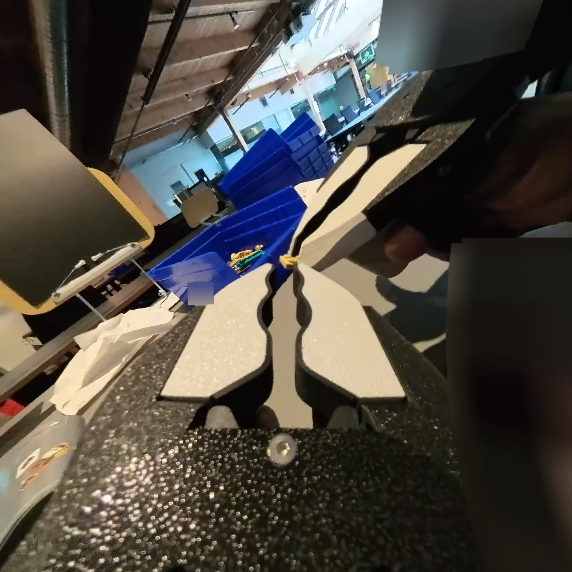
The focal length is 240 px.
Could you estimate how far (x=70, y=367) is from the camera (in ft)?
1.552

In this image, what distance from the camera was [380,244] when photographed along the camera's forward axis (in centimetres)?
13.9

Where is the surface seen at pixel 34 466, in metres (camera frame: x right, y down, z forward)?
(-0.254, 0.182, 0.242)

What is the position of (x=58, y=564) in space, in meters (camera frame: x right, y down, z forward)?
(-0.034, 0.042, 0.036)

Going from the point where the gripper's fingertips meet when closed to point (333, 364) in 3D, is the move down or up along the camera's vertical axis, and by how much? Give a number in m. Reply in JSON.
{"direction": "down", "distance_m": 0.034}

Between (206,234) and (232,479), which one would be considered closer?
(232,479)

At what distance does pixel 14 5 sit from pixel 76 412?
14.074 feet

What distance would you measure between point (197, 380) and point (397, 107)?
18.0 cm

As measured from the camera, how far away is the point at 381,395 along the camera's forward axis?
63 mm

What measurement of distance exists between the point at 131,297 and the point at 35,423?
131.5 centimetres

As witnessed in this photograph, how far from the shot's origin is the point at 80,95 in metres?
3.104

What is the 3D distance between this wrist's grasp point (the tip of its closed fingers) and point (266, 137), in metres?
0.606

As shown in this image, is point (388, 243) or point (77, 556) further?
point (388, 243)

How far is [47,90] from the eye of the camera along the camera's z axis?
8.937ft

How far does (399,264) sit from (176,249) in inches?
86.74

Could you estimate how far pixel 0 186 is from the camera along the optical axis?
537mm

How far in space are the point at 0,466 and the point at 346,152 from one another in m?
0.652

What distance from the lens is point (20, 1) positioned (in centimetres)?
238.3

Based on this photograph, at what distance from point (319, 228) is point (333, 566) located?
0.423 feet

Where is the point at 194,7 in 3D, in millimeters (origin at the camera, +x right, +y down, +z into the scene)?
(-1396, -4246, 3656)

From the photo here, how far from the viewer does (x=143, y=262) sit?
7.867ft

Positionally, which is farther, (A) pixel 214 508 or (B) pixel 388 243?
(B) pixel 388 243

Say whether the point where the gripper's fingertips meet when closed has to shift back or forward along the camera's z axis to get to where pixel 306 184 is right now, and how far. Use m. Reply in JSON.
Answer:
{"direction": "forward", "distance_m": 0.425}

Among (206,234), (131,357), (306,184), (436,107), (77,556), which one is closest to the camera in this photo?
(77,556)

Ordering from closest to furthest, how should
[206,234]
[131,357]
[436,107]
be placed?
[436,107] < [131,357] < [206,234]

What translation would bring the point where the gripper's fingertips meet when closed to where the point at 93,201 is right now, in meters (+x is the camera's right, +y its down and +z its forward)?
(-0.481, -0.202, 0.460)

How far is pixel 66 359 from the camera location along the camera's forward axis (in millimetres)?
1512
